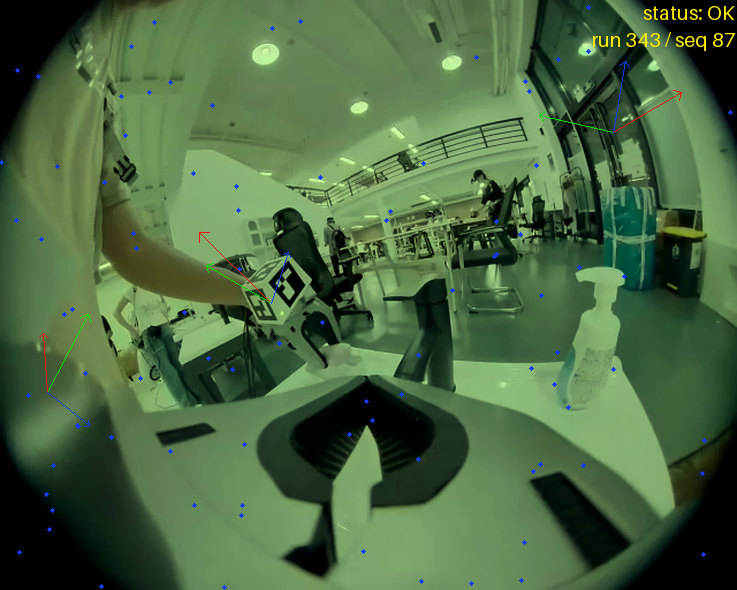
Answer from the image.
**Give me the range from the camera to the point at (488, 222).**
2.32 m

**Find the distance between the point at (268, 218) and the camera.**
3.32 m

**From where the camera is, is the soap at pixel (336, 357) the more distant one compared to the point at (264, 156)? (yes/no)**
No

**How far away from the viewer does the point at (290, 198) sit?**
3.93 m

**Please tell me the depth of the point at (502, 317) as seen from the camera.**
1.12 m

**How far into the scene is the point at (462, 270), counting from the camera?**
1.23 m

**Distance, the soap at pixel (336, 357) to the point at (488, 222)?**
3.05 m

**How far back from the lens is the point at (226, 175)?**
2.46 m

